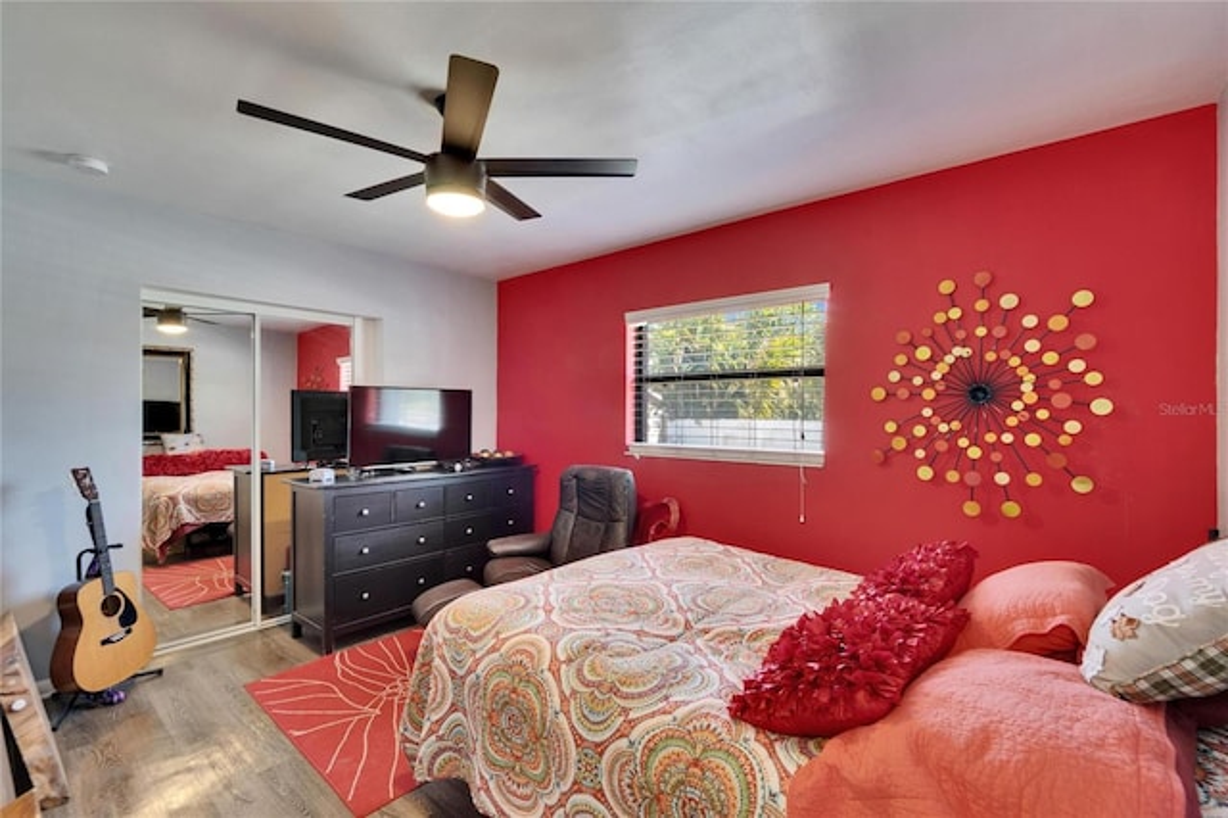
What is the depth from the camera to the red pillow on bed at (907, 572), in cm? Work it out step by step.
Edges: (864, 578), (968, 590)
Actual span parallel to the image plane ≈ 33.5 cm
Span in the image = √((968 − 864)² + (590 − 578)²) = 105 px
Focal length ≈ 540 px
Depth = focal length × actual span ÷ span in the image = 540 × 33.5 ÷ 105 = 172.3 cm
